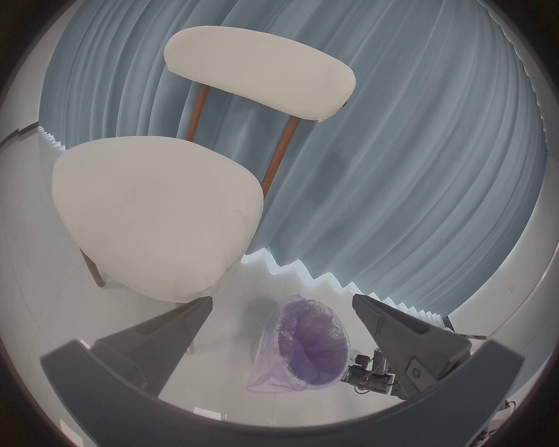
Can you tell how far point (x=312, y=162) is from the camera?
0.496 m
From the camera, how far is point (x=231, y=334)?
0.428 m
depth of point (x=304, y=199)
0.581 m
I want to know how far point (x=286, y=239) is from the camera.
0.704 m
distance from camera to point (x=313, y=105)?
0.262 m
